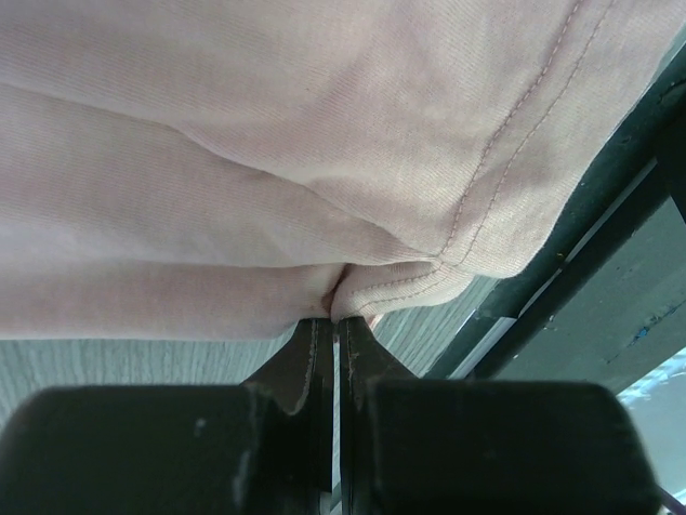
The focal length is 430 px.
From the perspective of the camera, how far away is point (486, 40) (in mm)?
84

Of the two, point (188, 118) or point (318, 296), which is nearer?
point (188, 118)

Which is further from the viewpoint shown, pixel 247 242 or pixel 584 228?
pixel 584 228

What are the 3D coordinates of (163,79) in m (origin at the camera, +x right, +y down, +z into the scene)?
(-0.035, -0.035, 0.083)

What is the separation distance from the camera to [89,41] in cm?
7.7

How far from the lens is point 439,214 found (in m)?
0.11

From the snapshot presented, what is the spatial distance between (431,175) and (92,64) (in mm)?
74

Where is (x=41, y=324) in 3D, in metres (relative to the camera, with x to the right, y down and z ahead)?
(-0.089, 0.020, 0.124)

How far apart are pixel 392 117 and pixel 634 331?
0.607ft

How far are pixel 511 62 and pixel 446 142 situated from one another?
2.1 cm

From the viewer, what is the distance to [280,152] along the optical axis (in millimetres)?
97

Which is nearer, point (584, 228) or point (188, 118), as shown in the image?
point (188, 118)

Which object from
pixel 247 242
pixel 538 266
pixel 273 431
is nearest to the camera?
pixel 273 431

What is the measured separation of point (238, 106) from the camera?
3.51 inches

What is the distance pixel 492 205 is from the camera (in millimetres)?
105

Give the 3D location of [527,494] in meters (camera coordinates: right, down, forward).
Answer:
(0.013, 0.017, 0.029)

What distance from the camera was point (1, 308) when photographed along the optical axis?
11.9 centimetres

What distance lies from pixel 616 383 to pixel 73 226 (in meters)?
0.27

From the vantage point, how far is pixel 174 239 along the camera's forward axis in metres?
0.11

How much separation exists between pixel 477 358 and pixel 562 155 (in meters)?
0.15

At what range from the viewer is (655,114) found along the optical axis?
143 millimetres

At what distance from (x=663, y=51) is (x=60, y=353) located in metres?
0.19

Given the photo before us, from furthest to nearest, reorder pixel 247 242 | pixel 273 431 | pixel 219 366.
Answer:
1. pixel 219 366
2. pixel 247 242
3. pixel 273 431
